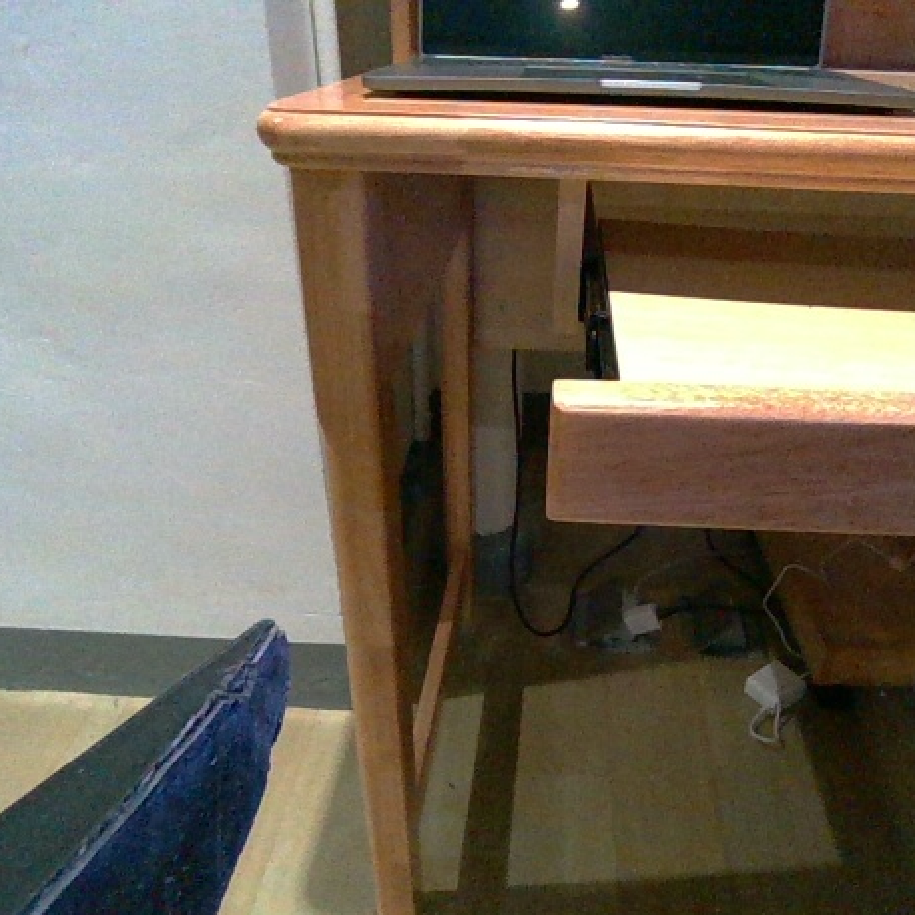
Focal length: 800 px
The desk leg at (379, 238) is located 37.7 centimetres from the end effector's fingertips.
